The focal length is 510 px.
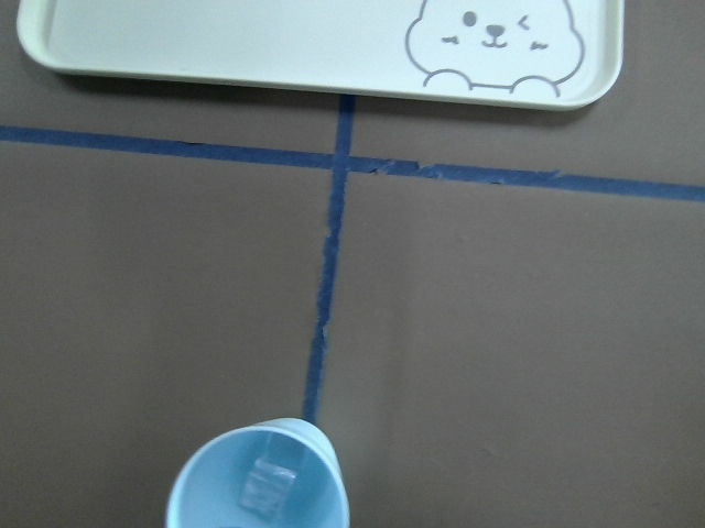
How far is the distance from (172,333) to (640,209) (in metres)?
0.29

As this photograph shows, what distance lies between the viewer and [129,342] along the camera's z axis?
1.005ft

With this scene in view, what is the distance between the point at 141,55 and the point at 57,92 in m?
0.06

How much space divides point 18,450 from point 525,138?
1.179ft

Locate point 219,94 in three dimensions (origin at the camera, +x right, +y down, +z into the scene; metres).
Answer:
(-0.086, -0.108, 0.325)

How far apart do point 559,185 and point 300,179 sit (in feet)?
0.52

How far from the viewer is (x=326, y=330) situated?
0.30 metres

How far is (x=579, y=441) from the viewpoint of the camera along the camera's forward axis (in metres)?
0.29

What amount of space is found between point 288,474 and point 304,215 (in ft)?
0.50

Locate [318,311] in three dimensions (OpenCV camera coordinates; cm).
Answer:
(-2.1, 3.0, 30.6)

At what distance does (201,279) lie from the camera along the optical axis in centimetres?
31.0

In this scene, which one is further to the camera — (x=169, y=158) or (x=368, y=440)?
(x=169, y=158)

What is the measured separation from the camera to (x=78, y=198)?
1.044 ft

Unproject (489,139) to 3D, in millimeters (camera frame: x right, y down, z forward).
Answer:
(85, -77, 317)

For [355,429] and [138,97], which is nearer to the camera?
[355,429]

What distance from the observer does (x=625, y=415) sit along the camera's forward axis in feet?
0.97

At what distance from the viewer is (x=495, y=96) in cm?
31.8

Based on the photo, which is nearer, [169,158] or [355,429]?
[355,429]

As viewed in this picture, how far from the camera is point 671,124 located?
31.6cm

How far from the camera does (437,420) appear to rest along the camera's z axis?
0.30 metres

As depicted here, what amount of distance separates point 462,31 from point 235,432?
0.27m
